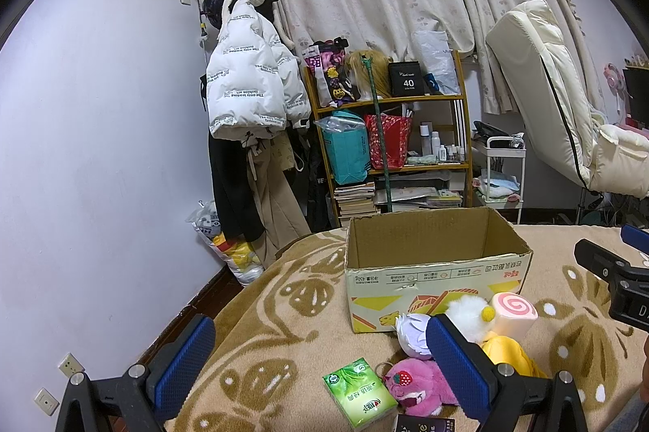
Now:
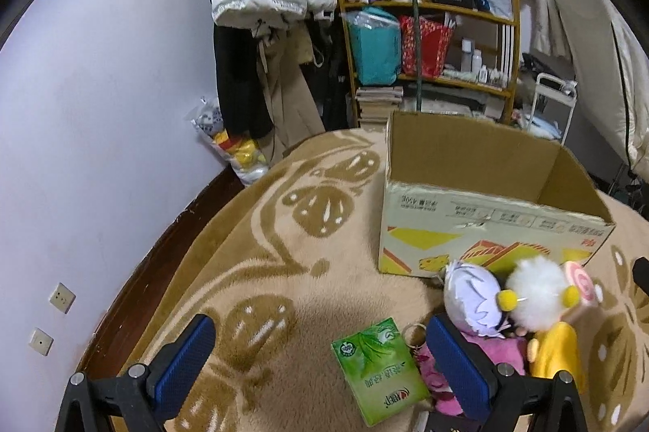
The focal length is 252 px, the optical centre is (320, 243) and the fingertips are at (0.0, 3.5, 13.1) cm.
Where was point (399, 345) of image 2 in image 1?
[369, 373]
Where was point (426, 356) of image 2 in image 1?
[388, 376]
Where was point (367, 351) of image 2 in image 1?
[347, 378]
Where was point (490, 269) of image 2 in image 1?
[435, 314]
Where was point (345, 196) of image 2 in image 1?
[328, 285]
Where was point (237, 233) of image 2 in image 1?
[246, 319]
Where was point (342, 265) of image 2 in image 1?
[327, 332]
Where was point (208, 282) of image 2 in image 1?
[227, 353]
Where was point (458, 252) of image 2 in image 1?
[404, 308]
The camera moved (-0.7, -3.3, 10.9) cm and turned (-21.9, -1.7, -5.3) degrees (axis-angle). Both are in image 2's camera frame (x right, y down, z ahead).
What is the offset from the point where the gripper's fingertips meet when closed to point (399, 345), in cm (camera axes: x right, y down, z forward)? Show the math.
In image 1: (369, 373)
Lens distortion: too large to triangulate
Depth ≈ 17.7 cm
Right of the camera ≈ 6.1 cm
Down from the camera ≈ 7.9 cm
From the fingertips = (right, down, depth) - fingertips = (6.1, 7.9, 17.7) - (0.0, 3.5, 13.1) = (6.1, 4.4, 4.6) cm
Between the fingers? no
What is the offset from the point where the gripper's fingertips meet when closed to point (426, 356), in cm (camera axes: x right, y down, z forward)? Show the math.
In image 1: (388, 376)
Lens distortion: too large to triangulate
Depth ≈ 16.4 cm
Right of the camera ≈ 7.9 cm
Down from the camera ≈ 8.5 cm
From the fingertips = (right, down, depth) - fingertips = (7.9, 8.5, 16.4) - (0.0, 3.5, 13.1) = (7.9, 5.0, 3.3) cm
Between the fingers? no
